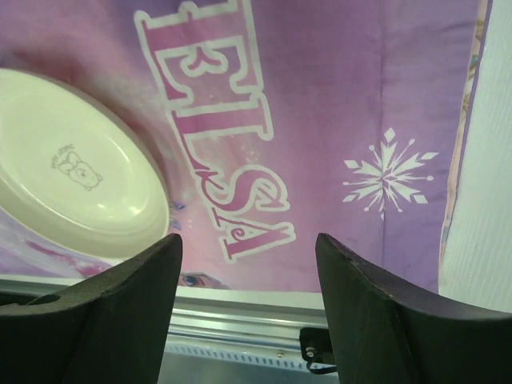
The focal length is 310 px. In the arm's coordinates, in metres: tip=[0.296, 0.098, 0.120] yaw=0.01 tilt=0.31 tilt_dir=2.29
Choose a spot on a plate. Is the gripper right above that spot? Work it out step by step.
Plate: pixel (73, 184)
Where the gripper would land: (278, 143)
Offset right in the image ~ -0.196 m
Offset up in the image ~ -0.068 m
Image right, in the arm's axes = (cos(yaw), sin(yaw)) = (cos(0.01), sin(0.01)) = (1.000, 0.010)
Image up, in the arm's axes = (-sin(yaw), cos(yaw)) = (-0.010, 1.000)
Move = offset right * image right + offset up * image up = -0.196 * (1.000, 0.010) + (-0.068) * (-0.010, 1.000) = (-0.195, -0.070) m
Goal = tip + move = (0.296, 0.098) + (-0.195, -0.070) = (0.101, 0.028) m
Length of the move = sqrt((-0.195)**2 + (-0.070)**2) = 0.207 m
Lined up (within 0.02 m)? 0.207 >= 0.02, so no
